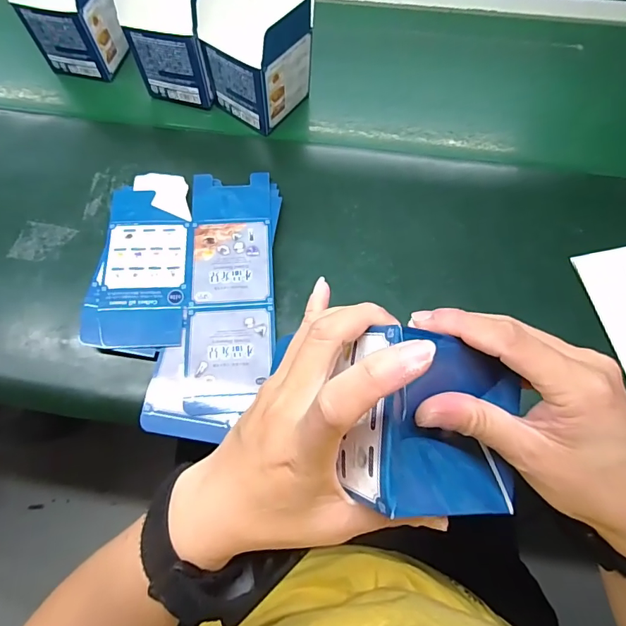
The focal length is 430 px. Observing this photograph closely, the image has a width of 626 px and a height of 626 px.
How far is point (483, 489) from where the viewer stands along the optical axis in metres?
0.23

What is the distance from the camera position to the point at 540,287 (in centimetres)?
43.0

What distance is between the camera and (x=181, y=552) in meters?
0.23

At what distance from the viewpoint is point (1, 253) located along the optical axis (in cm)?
41.8

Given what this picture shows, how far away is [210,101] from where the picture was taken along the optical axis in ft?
1.55

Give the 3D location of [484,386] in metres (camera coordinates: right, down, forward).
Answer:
(0.088, 0.036, 0.236)

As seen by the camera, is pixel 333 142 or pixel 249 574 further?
pixel 333 142

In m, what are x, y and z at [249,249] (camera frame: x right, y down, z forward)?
(-0.062, -0.063, 0.416)

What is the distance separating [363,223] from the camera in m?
0.45

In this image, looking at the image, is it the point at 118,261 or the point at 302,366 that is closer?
the point at 302,366

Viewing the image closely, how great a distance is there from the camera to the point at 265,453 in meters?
0.20

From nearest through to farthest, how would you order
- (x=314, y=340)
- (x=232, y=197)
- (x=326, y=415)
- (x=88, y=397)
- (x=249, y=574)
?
(x=326, y=415), (x=314, y=340), (x=249, y=574), (x=88, y=397), (x=232, y=197)

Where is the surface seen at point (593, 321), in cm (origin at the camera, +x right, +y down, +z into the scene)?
(25.5, 0.4, 41.4)

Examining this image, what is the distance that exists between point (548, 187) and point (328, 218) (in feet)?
0.76

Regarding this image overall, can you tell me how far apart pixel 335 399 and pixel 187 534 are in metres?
0.12

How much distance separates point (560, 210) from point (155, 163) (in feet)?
1.41

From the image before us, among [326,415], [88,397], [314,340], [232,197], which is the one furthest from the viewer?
[232,197]

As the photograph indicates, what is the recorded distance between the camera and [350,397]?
16.7 cm

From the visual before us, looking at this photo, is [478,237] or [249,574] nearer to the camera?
[249,574]

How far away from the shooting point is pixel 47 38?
43.9cm

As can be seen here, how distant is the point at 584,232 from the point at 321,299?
32.4cm

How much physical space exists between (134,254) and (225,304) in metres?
0.10

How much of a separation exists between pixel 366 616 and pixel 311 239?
0.30 metres
